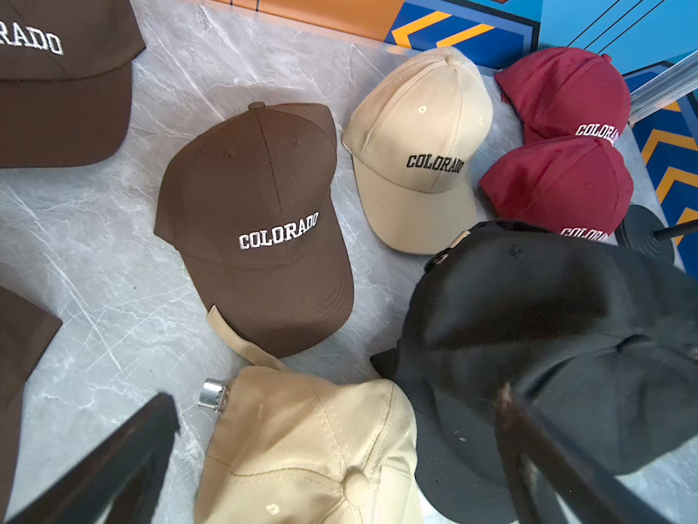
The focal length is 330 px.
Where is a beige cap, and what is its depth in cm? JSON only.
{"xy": [419, 126], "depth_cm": 37.5}
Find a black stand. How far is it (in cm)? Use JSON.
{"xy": [643, 233], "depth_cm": 54.0}
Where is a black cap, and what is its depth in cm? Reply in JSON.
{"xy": [557, 315], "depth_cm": 19.4}
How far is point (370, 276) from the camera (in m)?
0.388
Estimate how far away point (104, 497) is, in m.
0.063
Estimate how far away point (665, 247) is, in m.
0.545
